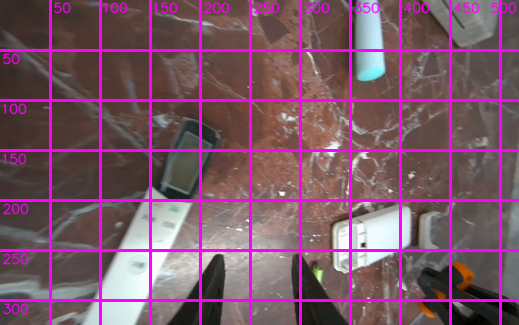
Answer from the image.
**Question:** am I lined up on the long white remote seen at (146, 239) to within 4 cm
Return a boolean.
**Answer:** False

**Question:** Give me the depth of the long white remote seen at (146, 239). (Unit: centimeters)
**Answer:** 12.0 cm or so.

